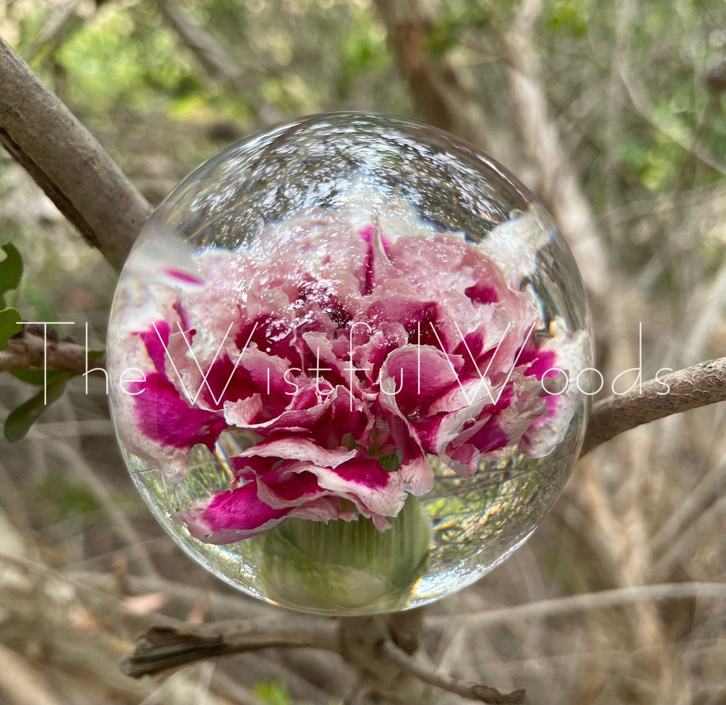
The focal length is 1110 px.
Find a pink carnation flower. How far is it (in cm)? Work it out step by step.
Position in the image: (341, 368)
Endpoints: (120, 401), (581, 335)
Span in the image = sqrt((581 - 120)**2 + (401 - 335)**2) = 466 px
True span ~ 6.2 cm
Distance from the camera = focal length * true span / span in the image = 1110 * 6.2 / 466 = 14.8 cm
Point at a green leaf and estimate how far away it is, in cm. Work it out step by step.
Position in the image: (34, 409)
Endpoints: (5, 437), (70, 372)
Span in the image = sqrt((70 - 5)**2 + (437 - 372)**2) = 92 px
True span ~ 1.6 cm
Distance from the camera = focal length * true span / span in the image = 1110 * 1.6 / 92 = 19.3 cm
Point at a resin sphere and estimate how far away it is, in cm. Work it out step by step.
Position in the image: (350, 364)
Endpoints: (339, 611), (360, 117)
Span in the image = sqrt((360 - 339)**2 + (611 - 117)**2) = 494 px
True span ~ 6.9 cm
Distance from the camera = focal length * true span / span in the image = 1110 * 6.9 / 494 = 15.5 cm
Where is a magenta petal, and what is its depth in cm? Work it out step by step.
Position in the image: (299, 452)
Endpoints: (239, 453), (354, 456)
Span in the image = sqrt((354 - 239)**2 + (456 - 453)**2) = 115 px
True span ~ 1.4 cm
Distance from the camera = focal length * true span / span in the image = 1110 * 1.4 / 115 = 13.5 cm
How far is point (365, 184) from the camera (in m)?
0.16
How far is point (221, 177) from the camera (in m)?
0.17
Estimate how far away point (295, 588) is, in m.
0.16
